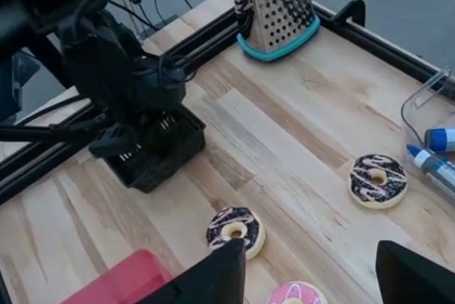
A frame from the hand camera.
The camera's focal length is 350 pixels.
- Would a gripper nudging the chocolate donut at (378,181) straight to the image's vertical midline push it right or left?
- left
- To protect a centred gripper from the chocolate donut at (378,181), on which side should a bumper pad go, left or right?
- right
